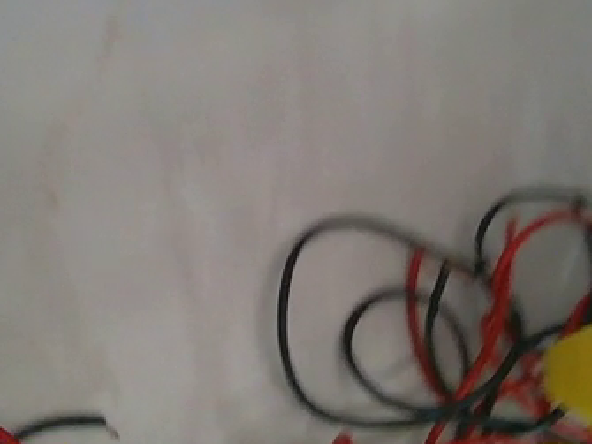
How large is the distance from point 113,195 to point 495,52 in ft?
0.592

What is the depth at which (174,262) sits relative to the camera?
0.226 meters

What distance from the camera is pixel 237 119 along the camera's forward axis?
24.8cm

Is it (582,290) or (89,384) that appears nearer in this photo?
(89,384)

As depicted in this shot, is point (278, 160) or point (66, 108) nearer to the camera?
point (66, 108)

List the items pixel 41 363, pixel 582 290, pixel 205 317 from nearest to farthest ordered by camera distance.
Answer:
pixel 41 363 < pixel 205 317 < pixel 582 290

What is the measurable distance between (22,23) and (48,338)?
0.104m

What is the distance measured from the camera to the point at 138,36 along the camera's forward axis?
242 millimetres

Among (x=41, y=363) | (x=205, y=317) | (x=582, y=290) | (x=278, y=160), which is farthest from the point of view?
(x=582, y=290)

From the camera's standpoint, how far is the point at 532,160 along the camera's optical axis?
298 mm

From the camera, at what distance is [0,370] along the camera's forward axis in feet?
0.649

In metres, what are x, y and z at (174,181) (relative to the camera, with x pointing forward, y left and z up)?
(0.233, 0.041, 0.014)

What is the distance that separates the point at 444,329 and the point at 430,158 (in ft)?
0.223

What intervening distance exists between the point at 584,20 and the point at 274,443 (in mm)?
249

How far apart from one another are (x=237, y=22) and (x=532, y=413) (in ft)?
0.591

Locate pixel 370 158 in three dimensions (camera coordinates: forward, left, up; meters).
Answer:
(0.266, -0.028, 0.024)

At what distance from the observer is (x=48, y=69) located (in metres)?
0.227

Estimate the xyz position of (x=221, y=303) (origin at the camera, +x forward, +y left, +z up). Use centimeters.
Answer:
(22.8, 2.4, -2.7)

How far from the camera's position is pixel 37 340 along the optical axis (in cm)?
20.4

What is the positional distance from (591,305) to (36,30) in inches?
9.22

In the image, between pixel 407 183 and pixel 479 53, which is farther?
pixel 479 53

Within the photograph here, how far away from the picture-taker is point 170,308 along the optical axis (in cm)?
22.1

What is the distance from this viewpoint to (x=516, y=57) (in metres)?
0.310
